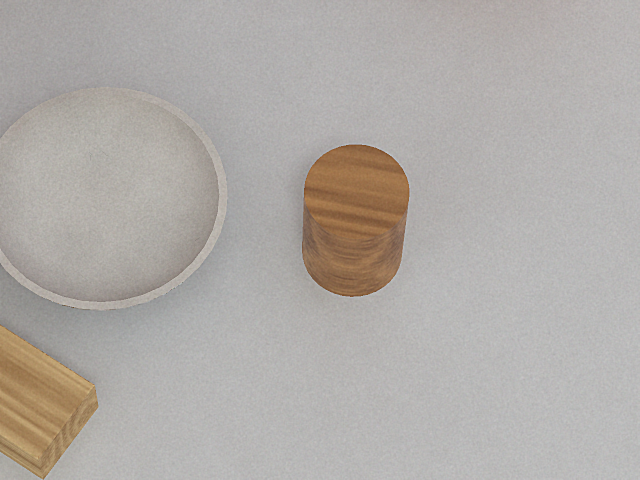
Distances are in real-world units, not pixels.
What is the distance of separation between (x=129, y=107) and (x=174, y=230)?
1.91 inches

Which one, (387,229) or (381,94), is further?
(381,94)

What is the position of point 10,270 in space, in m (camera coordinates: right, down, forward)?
(-0.109, 0.011, 0.836)

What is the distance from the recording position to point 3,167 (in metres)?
0.859

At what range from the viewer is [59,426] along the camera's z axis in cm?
81.2

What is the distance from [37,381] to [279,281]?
0.098 meters

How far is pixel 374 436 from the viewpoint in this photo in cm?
83.6

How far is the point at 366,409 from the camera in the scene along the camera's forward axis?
84.1cm

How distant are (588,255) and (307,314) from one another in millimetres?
105

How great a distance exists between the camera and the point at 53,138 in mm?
871

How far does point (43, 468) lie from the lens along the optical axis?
2.687ft

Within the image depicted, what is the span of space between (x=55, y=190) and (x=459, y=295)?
15.2cm

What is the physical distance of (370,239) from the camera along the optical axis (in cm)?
81.6

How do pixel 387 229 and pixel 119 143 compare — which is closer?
pixel 387 229

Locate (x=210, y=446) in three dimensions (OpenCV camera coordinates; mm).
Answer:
(-38, 72, 833)

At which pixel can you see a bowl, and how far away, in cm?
(107, 198), 86.9 cm

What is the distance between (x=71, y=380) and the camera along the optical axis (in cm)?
81.9
